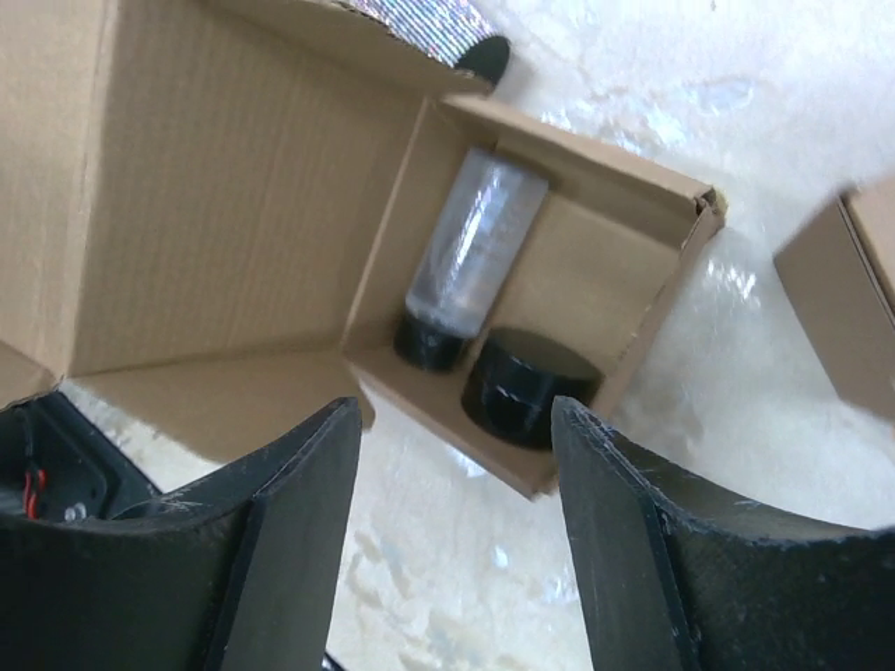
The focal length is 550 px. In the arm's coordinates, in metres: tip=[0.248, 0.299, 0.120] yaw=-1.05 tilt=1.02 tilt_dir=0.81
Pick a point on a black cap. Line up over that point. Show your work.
Black cap: at (523, 369)
Where the gripper would land: (523, 403)
Error right in the image ~ 0.000 m
Error up in the image ~ 0.013 m
Image right, in the arm's axes = (cos(yaw), sin(yaw)) = (cos(-1.05), sin(-1.05)) = (0.498, -0.867)
Image up, in the arm's axes = (-sin(yaw), cos(yaw)) = (0.867, 0.498)
Move = error right * image right + error up * image up = 0.000 * (0.498, -0.867) + 0.013 * (0.867, 0.498) = (0.011, 0.006) m
Target = tip + move = (0.248, 0.299) + (0.011, 0.006) = (0.259, 0.305) m
Length of the move = sqrt(0.011**2 + 0.006**2) = 0.013 m
Lined up to begin with (within 0.02 m)? 0.013 < 0.02, so yes
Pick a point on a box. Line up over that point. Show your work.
Box: at (228, 171)
Where the gripper would land: (523, 403)
Error right in the image ~ -0.061 m
Error up in the image ~ 0.068 m
Image right, in the arm's axes = (cos(yaw), sin(yaw)) = (cos(-1.05), sin(-1.05)) = (0.498, -0.867)
Image up, in the arm's axes = (-sin(yaw), cos(yaw)) = (0.867, 0.498)
Move = error right * image right + error up * image up = -0.061 * (0.498, -0.867) + 0.068 * (0.867, 0.498) = (0.029, 0.087) m
Target = tip + move = (0.248, 0.299) + (0.029, 0.087) = (0.277, 0.386) m
Length of the move = sqrt(0.029**2 + 0.087**2) = 0.092 m
Lined up to begin with (within 0.02 m)? 0.092 >= 0.02, so no
